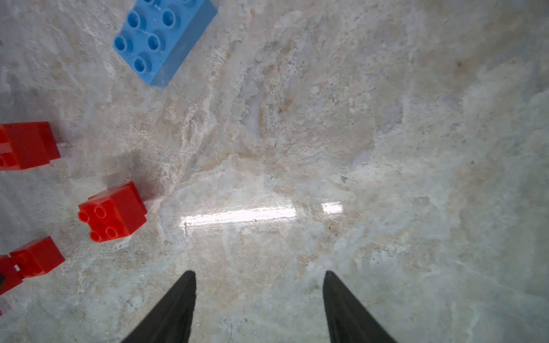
What's the left-right separation from the fingertips to the square red lego brick at pixel <113, 212>? Answer: left: 11.0 cm
What's the left-right separation from the fingertips to the longer blue plastic brick at pixel <164, 26>? Answer: left: 5.9 cm
Give me the depth of the square red lego brick at pixel <113, 212>. Answer: 14.1 cm
What is the distance between the camera and the longer blue plastic brick at pixel <164, 26>? Answer: 11.3 cm
In the gripper frame, how far must I translate up or down so I'm aligned with the longer blue plastic brick at pixel <164, 26>? Answer: up: 10.9 cm
